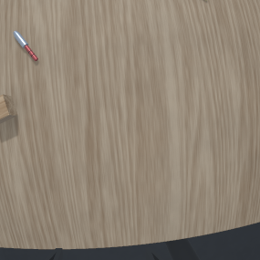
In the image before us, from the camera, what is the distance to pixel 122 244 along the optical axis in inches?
11.99

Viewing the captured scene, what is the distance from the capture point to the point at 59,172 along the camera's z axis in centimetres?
29.2

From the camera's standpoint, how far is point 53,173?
29.1 cm

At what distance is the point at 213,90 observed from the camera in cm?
30.4

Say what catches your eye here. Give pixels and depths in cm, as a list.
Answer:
- plug (25,45): 27.1 cm
- block (1,109): 25.1 cm

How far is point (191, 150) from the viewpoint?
30.6 cm

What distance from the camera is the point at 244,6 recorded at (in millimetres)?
303

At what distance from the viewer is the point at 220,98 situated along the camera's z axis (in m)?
0.31

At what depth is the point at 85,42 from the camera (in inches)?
11.28

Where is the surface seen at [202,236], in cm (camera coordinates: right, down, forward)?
(48.1, 67.5, 125.2)
